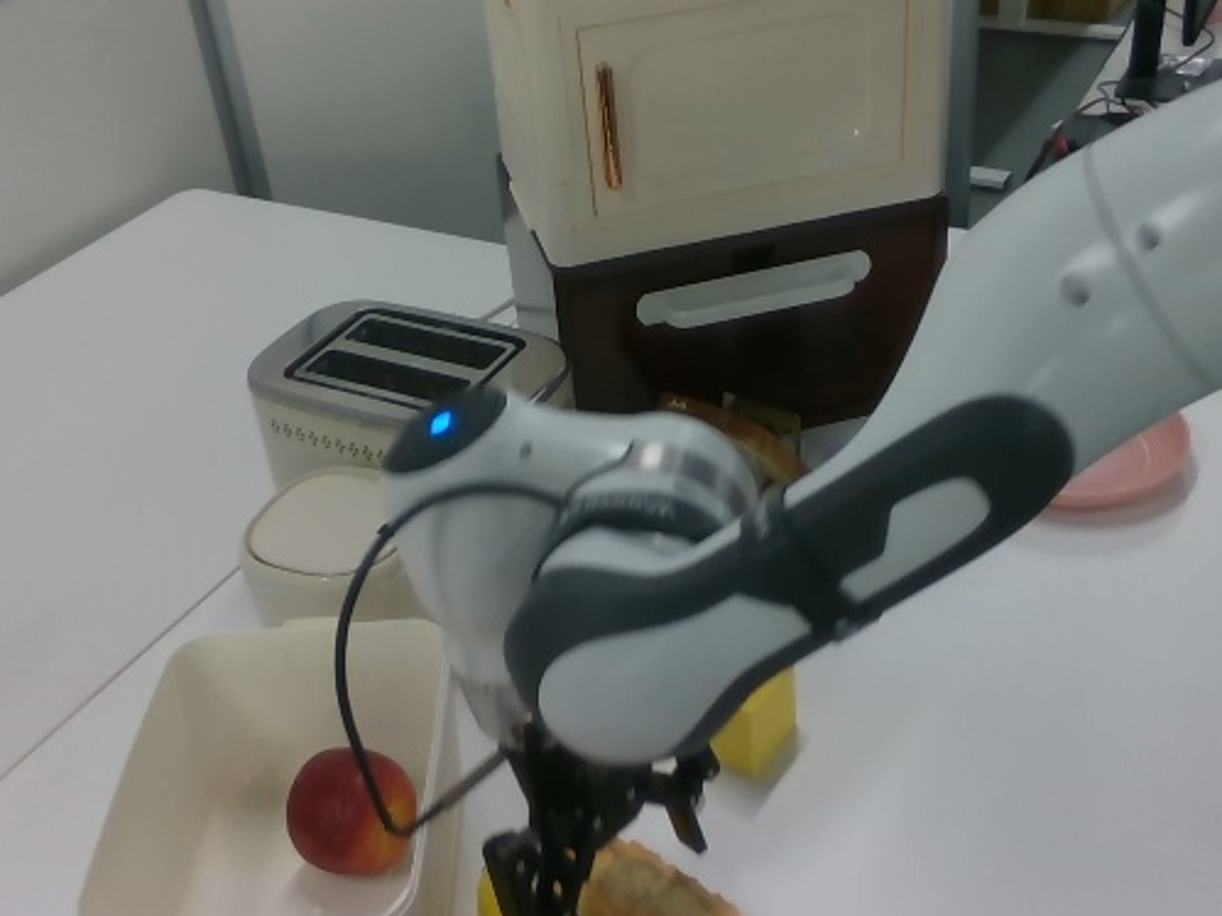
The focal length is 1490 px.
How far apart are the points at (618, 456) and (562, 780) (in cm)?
19.9
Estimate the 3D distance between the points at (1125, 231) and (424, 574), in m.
0.356
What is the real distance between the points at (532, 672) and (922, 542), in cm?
17.2
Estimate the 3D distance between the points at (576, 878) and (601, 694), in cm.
25.8
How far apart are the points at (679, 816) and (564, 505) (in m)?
0.283
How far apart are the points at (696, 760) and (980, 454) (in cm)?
37.7
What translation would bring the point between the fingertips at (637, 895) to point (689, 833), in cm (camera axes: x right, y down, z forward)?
3.1, -3.4, 0.6
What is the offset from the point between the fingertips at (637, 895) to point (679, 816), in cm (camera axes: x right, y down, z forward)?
2.5, -4.5, 0.3
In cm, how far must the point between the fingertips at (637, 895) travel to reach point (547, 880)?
6.9
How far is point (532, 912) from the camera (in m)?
0.815
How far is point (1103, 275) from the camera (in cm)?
55.6
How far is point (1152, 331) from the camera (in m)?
0.555
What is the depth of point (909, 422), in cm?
57.1
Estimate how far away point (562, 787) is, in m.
0.786
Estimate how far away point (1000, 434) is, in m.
0.557
